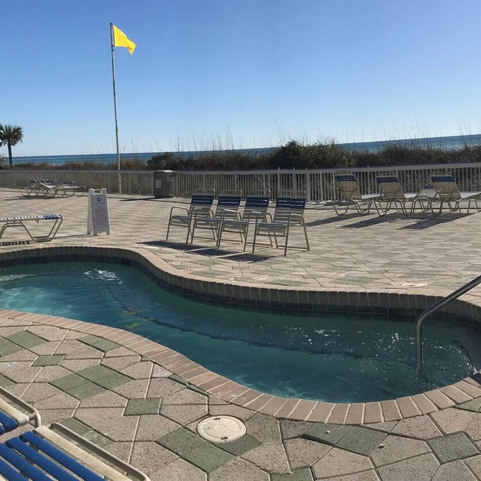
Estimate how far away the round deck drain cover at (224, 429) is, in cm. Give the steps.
Edges: (196, 429), (246, 429)
Real size: about 25.6 cm
Size in pixels = 246 - 196 = 50 px
Focal length: about 580 px
Distance from the camera = focal length * real size / size in pixels = 580 * 25.6 / 50 = 297.0 cm
